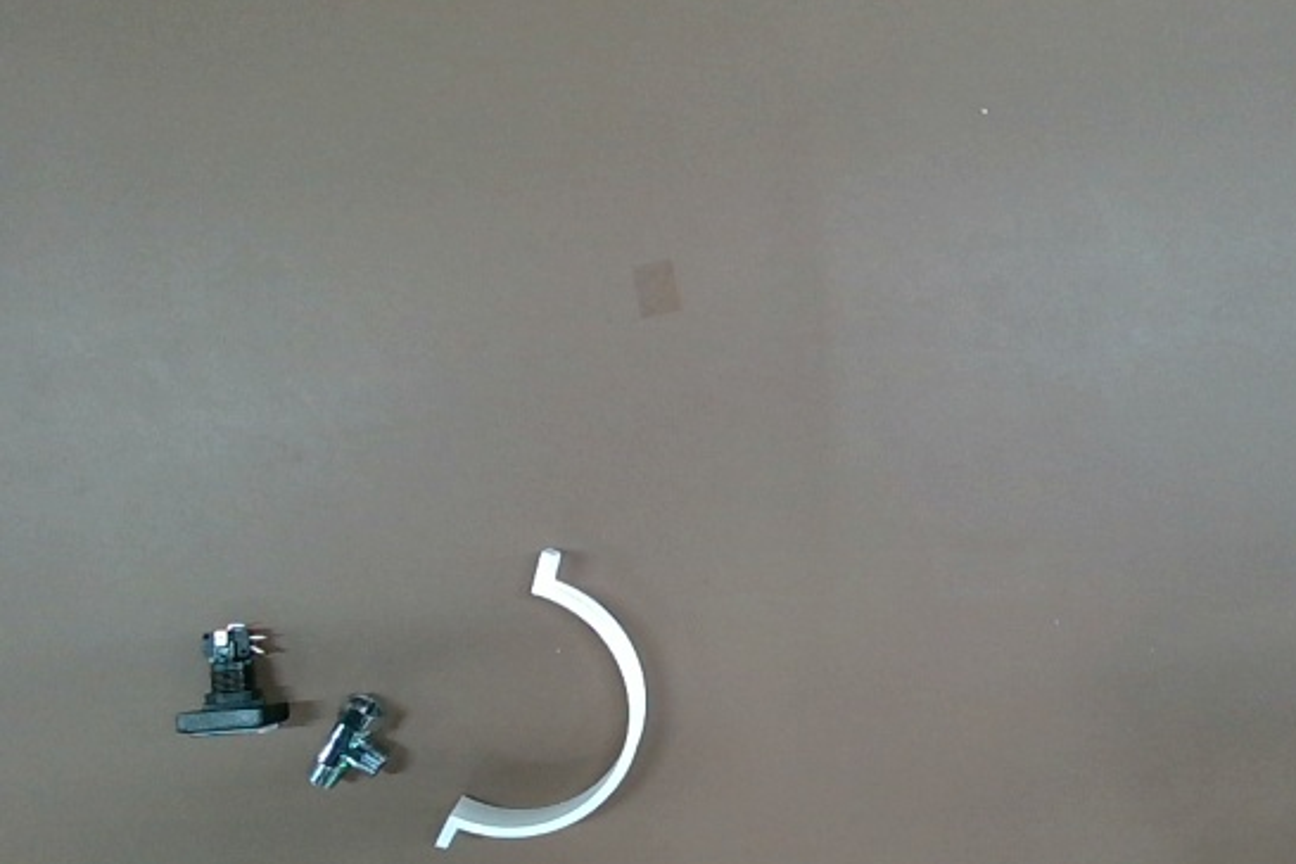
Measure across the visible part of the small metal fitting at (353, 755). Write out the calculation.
Physical size ≈ 5.3 cm
Opposite edges: (338, 782), (381, 706)
Apparent size = √((381 - 338)² + (782 - 706)²) = 87 px
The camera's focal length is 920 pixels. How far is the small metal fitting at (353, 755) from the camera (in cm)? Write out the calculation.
Depth = focal length · physical size / apparent size = 920 · 5.3 / 87 = 56.0 cm
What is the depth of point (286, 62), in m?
0.52
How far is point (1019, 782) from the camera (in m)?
0.58
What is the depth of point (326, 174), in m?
0.53
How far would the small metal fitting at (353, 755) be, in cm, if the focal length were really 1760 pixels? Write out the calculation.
Depth = focal length · physical size / apparent size = 1760 · 5.3 / 87 = 107.2 cm
